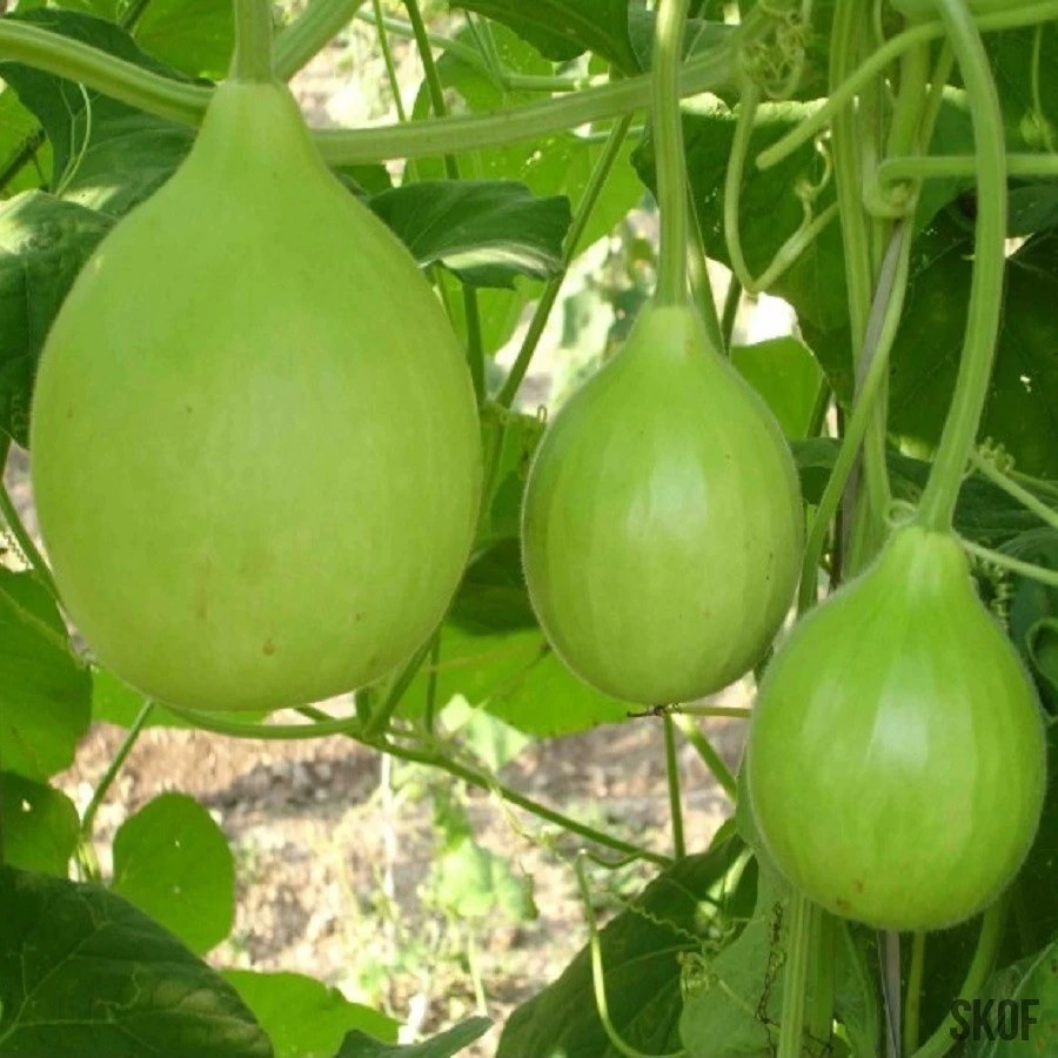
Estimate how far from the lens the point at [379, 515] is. ~0.852 m
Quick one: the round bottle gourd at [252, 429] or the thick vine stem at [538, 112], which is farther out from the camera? the thick vine stem
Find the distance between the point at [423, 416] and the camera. ~0.861 m
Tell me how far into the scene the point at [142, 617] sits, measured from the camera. ~0.852 m
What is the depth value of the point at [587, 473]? ~0.928 m
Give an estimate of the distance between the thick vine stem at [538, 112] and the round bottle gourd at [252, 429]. ~0.209 m
